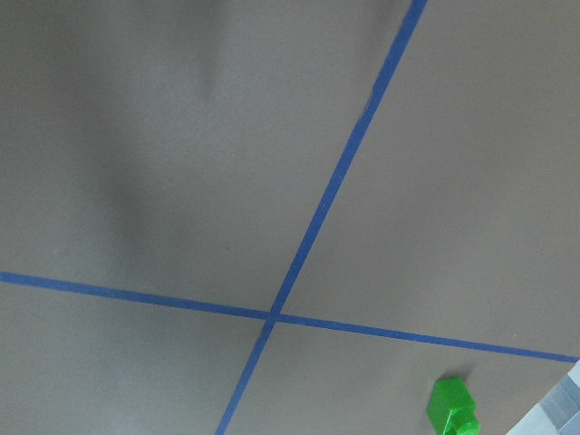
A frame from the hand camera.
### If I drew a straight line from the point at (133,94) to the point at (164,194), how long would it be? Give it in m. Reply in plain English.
0.072 m or so.

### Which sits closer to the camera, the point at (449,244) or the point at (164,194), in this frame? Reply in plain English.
It's the point at (164,194).

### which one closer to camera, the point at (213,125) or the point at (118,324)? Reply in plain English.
Pretty sure it's the point at (213,125).

